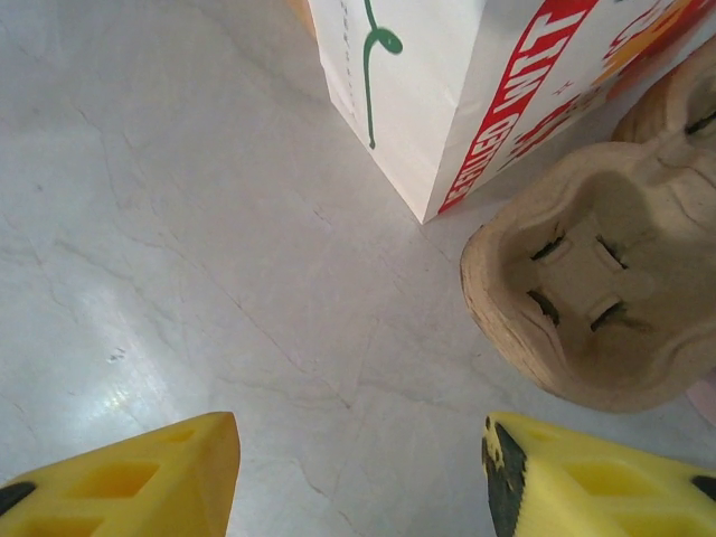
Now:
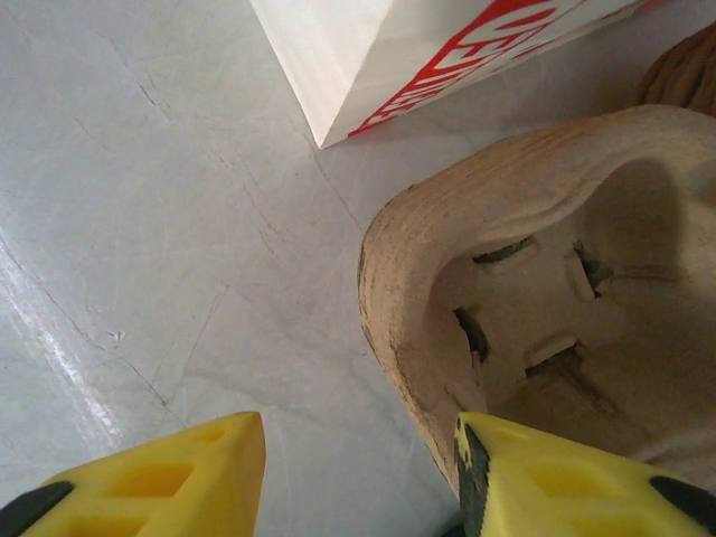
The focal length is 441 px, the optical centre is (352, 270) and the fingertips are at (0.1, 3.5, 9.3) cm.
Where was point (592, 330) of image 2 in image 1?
[629, 290]
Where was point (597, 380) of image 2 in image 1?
[645, 322]
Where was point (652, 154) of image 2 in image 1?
[604, 167]
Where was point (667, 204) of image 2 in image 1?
[632, 194]
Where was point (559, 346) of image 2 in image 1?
[608, 304]
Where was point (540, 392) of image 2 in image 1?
[605, 338]
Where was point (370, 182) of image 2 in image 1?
[458, 238]
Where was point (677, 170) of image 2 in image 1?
[626, 173]
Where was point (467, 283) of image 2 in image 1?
[531, 274]
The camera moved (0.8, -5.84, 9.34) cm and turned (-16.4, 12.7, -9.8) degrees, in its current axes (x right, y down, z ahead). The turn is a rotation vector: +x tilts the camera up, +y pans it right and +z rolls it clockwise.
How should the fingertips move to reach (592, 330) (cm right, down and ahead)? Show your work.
In image 1: (629, 290)
Lens distortion: small
Without the rotation = (629, 290) rotated by (16.4, -12.7, 9.8) degrees = (514, 202)
Parallax in y = 202 − 330 = -128 px
Pixels from centre = 202 − 270 = -68 px
Depth = (focal length × move down − pixels from centre × move ahead) / parallax = (441 × (-5.84) − (-68) × 9.34) / (-128) = (-2575.44 − (-635.12)) / (-128) = -1940.32 / (-128) = 15.2 cm
Right of the camera = (x − centre x) × depth / focal length = (592 − 352) × 15.2 / 441 = 8.3 cm
Down from the camera = (y − centre y) × depth / focal length = (330 − 270) × 15.2 / 441 = 2.1 cm
From the fingertips = (right, down, depth) − fingertips = (8.3, 2.1, 15.2) − (0.1, 3.5, 9.3) = (8.2, -1.4, 5.9) cm
If I closed now, would that point be between the fingertips? no
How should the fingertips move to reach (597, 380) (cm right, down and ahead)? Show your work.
In image 1: (645, 322)
Lens distortion: small
Without the rotation = (645, 322) rotated by (16.4, -12.7, 9.8) degrees = (518, 232)
Parallax in y = 232 − 380 = -148 px
Pixels from centre = 232 − 270 = -38 px
Depth = (focal length × move down − pixels from centre × move ahead) / parallax = (441 × (-5.84) − (-38) × 9.34) / (-148) = (-2575.44 − (-354.92)) / (-148) = -2220.52 / (-148) = 15.0 cm
Right of the camera = (x − centre x) × depth / focal length = (597 − 352) × 15.0 / 441 = 8.3 cm
Down from the camera = (y − centre y) × depth / focal length = (380 − 270) × 15.0 / 441 = 3.7 cm
From the fingertips = (right, down, depth) − fingertips = (8.3, 3.7, 15.0) − (0.1, 3.5, 9.3) = (8.2, 0.2, 5.7) cm
If I closed now, would that point be between the fingertips? no
